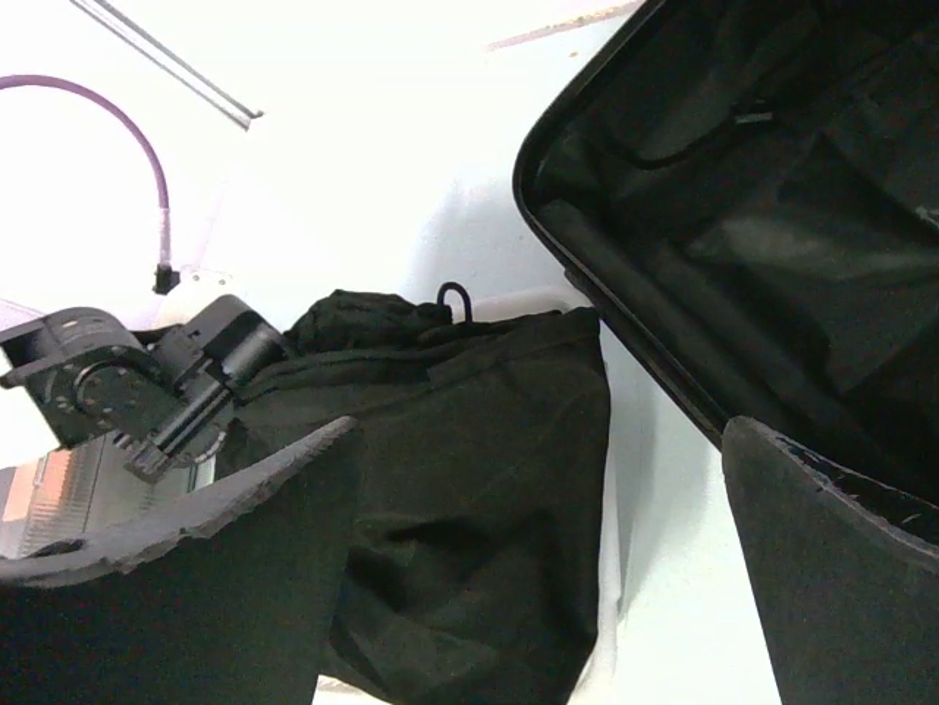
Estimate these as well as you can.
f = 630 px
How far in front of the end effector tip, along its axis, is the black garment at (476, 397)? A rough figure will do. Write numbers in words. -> one hundred thirty-four millimetres
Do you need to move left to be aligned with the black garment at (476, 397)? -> yes
